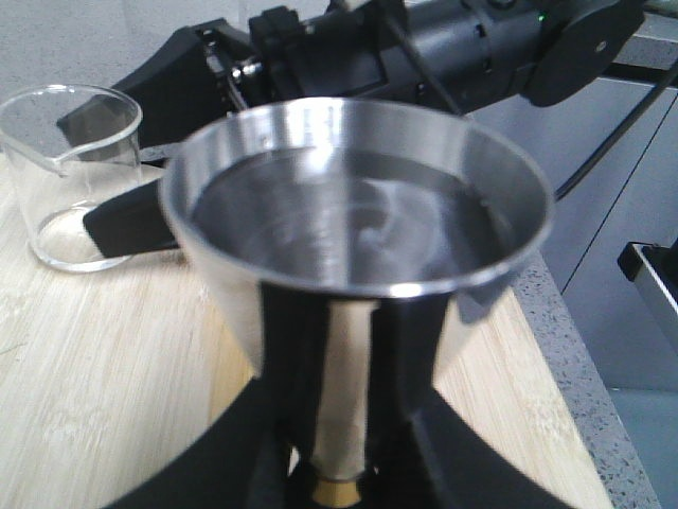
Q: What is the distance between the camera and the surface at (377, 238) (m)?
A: approx. 0.10 m
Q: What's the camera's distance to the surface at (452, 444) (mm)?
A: approx. 72 mm
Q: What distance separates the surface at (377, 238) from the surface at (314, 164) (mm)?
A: approx. 19 mm
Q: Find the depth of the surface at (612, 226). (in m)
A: approx. 0.92 m
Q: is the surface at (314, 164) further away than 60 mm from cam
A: yep
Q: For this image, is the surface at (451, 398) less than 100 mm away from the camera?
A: nope
